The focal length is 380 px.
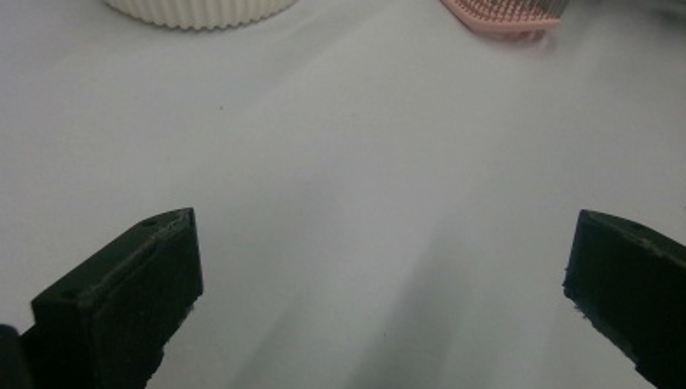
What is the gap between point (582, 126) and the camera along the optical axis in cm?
22.3

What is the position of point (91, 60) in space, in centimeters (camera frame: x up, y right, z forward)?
(7.1, -13.2, 20.0)

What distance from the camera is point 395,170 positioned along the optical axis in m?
0.183

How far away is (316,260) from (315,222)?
18 mm

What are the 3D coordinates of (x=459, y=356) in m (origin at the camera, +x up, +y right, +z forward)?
(-0.058, 0.042, 0.134)

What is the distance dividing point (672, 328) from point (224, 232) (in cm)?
13.7

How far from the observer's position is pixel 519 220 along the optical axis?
17.5cm

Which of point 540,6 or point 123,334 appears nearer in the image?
point 123,334

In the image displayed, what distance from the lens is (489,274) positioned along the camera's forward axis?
6.12 inches

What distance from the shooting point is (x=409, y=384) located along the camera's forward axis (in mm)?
127

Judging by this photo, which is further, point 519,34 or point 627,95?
point 519,34

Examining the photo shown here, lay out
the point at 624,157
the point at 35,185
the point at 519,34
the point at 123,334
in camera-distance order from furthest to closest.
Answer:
the point at 519,34 → the point at 624,157 → the point at 35,185 → the point at 123,334

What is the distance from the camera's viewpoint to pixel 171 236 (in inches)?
2.98

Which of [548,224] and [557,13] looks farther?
[557,13]

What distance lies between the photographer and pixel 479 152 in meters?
0.198

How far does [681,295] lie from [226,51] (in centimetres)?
22.4

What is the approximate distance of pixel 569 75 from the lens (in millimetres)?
255

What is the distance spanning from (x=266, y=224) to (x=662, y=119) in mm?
259

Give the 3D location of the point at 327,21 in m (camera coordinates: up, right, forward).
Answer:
(0.115, -0.010, 0.253)

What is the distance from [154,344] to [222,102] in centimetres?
14.8

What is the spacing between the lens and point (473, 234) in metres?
0.166

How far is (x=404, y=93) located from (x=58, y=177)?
17.2 cm

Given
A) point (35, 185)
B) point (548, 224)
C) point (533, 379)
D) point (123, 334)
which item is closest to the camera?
point (123, 334)
